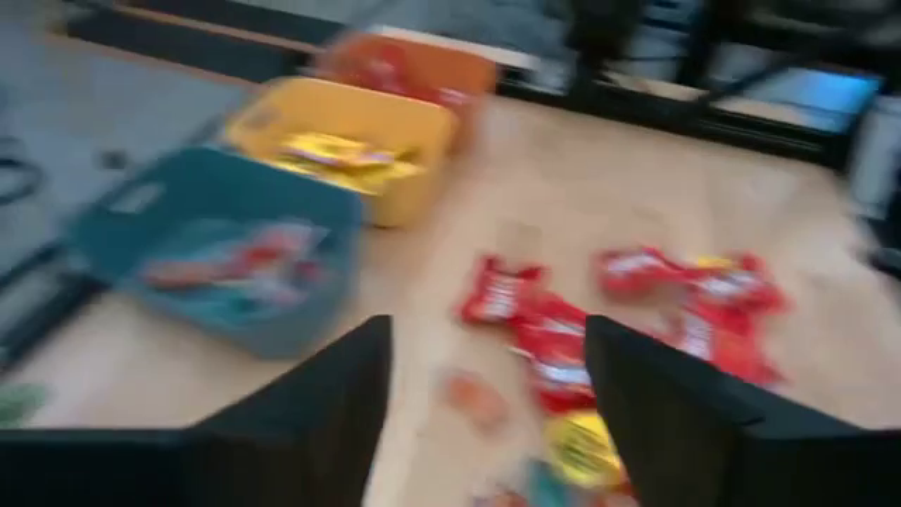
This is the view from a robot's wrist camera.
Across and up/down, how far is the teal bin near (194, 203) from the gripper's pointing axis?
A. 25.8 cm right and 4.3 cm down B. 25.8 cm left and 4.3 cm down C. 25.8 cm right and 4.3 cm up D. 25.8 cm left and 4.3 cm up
B
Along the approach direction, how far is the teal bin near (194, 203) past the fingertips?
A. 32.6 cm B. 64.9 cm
A
